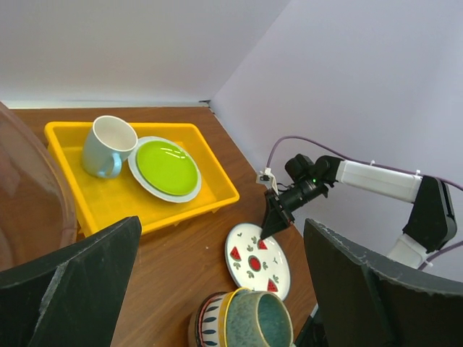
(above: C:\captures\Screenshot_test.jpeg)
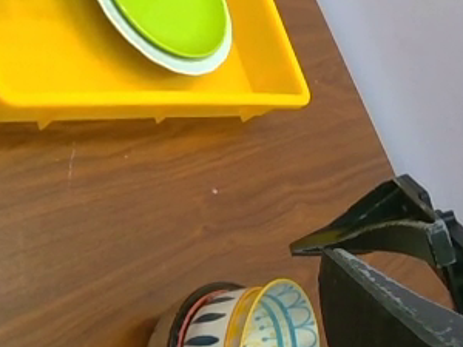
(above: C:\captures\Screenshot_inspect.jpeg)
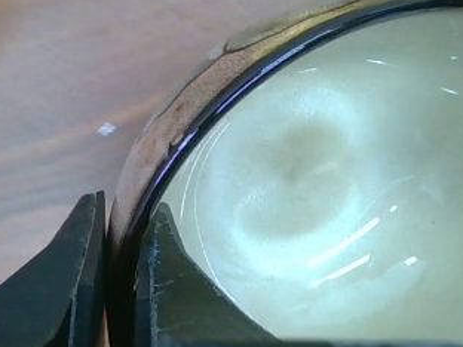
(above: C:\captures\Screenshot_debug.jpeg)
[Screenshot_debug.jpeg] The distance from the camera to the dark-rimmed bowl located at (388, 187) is 0.184 m.
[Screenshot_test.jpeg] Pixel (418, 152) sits 0.741 m from the camera.
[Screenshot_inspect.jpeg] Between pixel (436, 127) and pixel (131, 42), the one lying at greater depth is pixel (436, 127).
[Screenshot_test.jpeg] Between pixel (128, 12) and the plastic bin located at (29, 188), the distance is 0.389 m.
